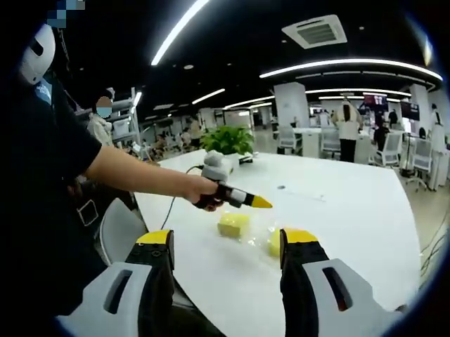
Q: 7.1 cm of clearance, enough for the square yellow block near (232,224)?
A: No
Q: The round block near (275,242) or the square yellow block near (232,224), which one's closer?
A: The round block
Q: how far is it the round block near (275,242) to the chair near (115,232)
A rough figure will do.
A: 45 cm
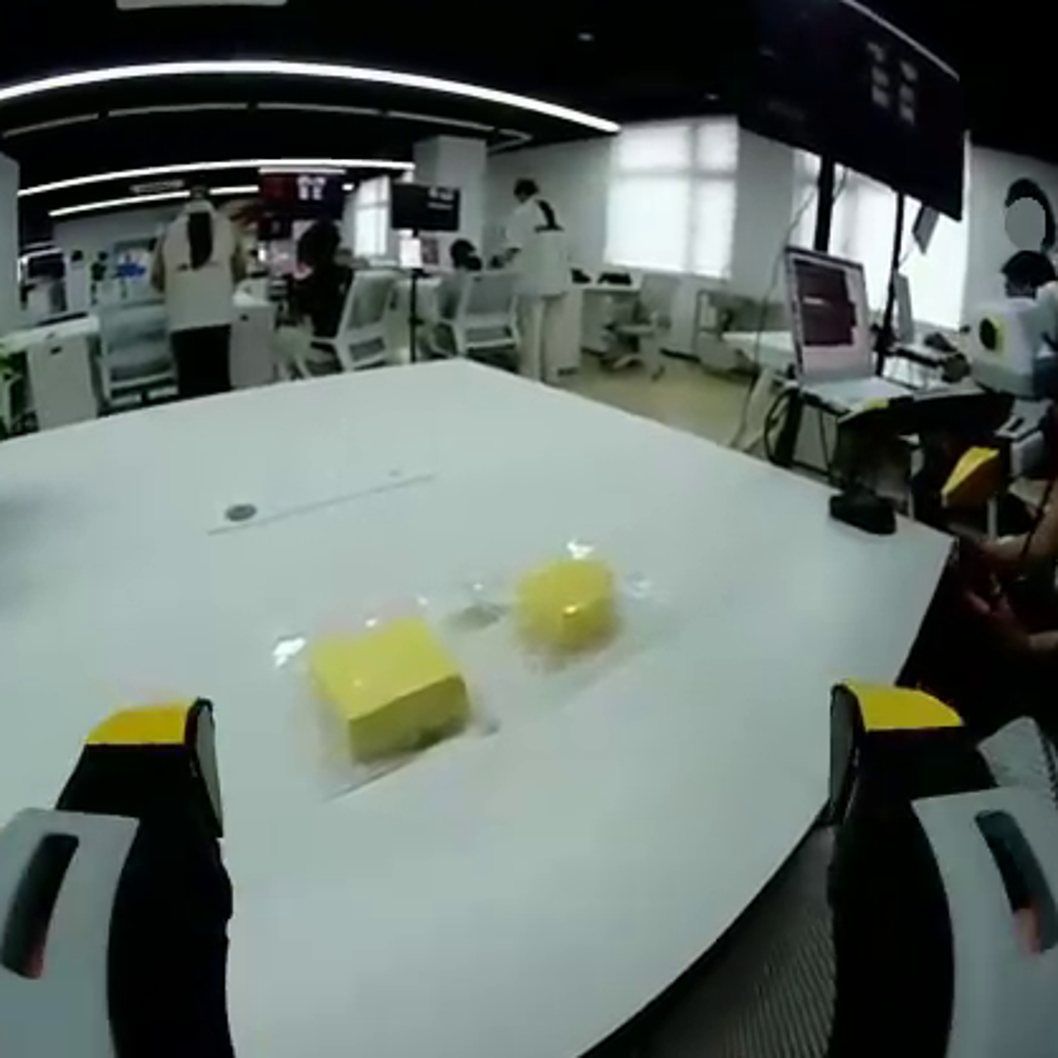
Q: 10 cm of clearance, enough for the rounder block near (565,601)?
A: Yes
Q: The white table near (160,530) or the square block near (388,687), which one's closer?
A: The square block
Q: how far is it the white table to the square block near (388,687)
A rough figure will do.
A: 39 cm
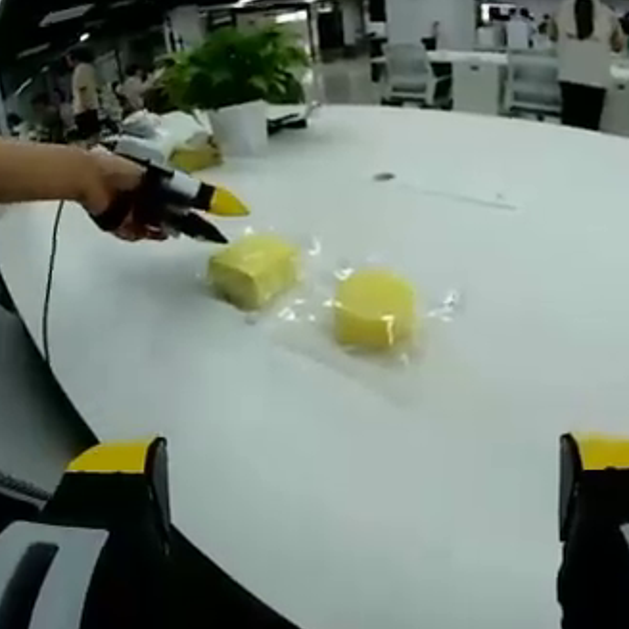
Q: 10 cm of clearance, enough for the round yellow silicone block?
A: Yes
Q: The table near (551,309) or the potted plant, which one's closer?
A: The table
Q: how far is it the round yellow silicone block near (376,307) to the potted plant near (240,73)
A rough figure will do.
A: 72 cm
